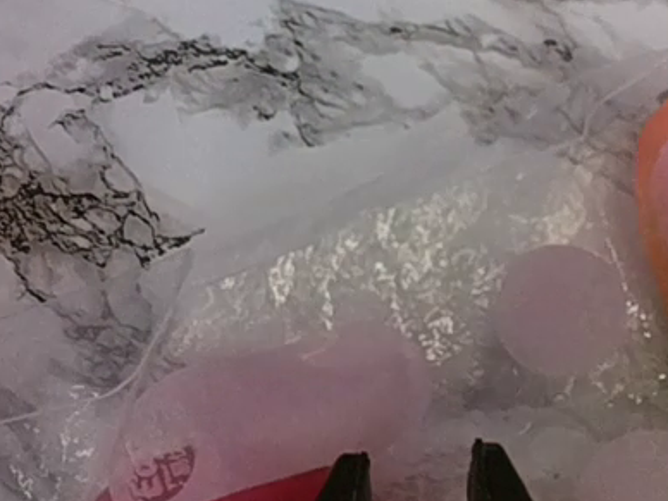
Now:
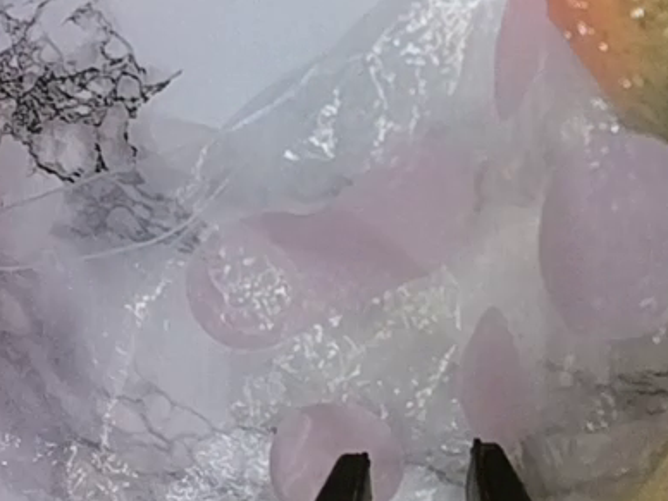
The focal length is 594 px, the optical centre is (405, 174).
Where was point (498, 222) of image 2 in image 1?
[550, 444]
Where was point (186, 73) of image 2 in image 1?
[211, 234]
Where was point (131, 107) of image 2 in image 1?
[143, 256]
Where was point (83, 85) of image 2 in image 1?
[80, 212]
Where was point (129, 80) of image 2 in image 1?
[139, 222]
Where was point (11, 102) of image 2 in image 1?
out of view
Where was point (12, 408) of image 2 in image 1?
out of view
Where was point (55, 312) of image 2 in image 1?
[60, 453]
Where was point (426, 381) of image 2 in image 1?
out of view
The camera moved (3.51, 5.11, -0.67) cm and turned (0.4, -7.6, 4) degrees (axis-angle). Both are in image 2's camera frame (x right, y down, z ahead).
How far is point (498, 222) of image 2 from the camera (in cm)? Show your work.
Same point in image 1: (550, 444)
Lens distortion: too large to triangulate
Depth ≈ 12.8 cm
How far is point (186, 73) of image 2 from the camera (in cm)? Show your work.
Same point in image 1: (211, 234)
Lens distortion: too large to triangulate
Depth ≈ 17.0 cm
